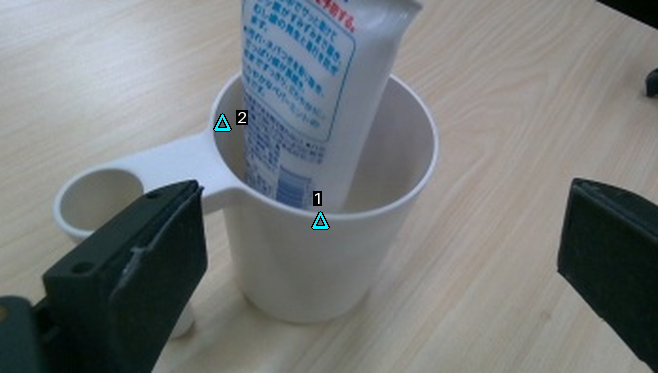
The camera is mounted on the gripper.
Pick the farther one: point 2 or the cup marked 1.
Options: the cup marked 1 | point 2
point 2
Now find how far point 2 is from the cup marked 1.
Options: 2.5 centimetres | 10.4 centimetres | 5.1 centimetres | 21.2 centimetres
5.1 centimetres
